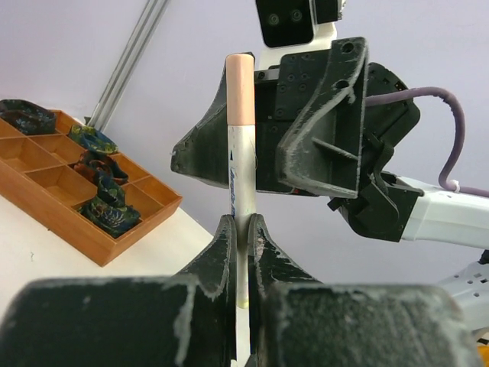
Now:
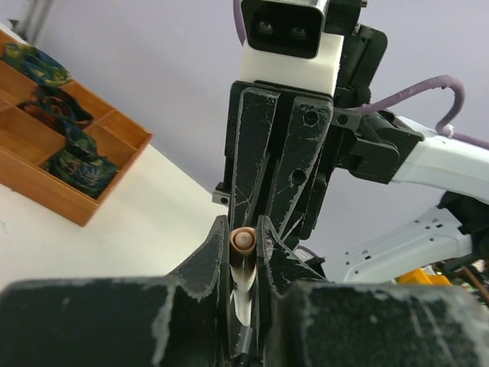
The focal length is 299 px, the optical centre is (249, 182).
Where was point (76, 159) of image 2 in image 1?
[104, 203]
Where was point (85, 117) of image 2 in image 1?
[122, 176]
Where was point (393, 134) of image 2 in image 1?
moved
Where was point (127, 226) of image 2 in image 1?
[145, 273]
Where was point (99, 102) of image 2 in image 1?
[138, 169]
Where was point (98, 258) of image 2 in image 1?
hidden
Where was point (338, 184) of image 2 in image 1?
[372, 245]
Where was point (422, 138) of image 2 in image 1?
moved
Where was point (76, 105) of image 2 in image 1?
[116, 166]
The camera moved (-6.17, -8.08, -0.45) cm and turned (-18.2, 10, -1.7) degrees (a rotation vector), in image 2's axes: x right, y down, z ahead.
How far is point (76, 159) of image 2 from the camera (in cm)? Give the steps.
In image 1: (104, 203)
Lens distortion: small
Without the rotation = (104, 203) rotated by (18.2, -10, 1.7) degrees = (27, 97)
Disparity in y = 97 − 159 = -62 px
Pixels from centre = 97 − 182 = -85 px
Depth = (focal length × move down − pixels from centre × move ahead) / disparity = (299 × (-8.08) − (-85) × (-0.45)) / (-62) = (-2415.92 − 38.25) / (-62) = -2454.17 / (-62) = 39.6 cm
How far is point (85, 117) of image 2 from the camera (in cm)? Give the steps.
In image 1: (122, 176)
Lens distortion: small
Without the rotation = (122, 176) rotated by (18.2, -10, 1.7) degrees = (45, 65)
Disparity in y = 65 − 117 = -52 px
Pixels from centre = 65 − 182 = -117 px
Depth = (focal length × move down − pixels from centre × move ahead) / disparity = (299 × (-8.08) − (-117) × (-0.45)) / (-52) = (-2415.92 − 52.65) / (-52) = -2468.57 / (-52) = 47.5 cm
